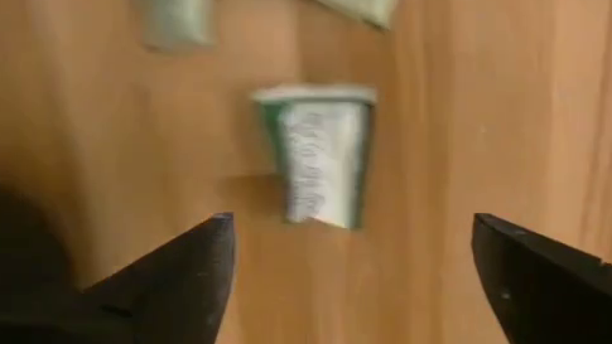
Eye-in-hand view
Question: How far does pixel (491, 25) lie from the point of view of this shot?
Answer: 133 millimeters

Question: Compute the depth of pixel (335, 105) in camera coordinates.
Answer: 140 millimeters

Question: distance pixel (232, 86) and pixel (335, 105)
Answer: 37 millimeters

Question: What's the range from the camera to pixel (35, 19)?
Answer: 143 millimeters

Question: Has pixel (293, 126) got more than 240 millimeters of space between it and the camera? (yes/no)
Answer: no

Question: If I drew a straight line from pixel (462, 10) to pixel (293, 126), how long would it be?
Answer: 69 millimeters

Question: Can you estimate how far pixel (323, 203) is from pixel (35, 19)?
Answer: 120 millimeters

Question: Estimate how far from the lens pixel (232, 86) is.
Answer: 144 millimeters

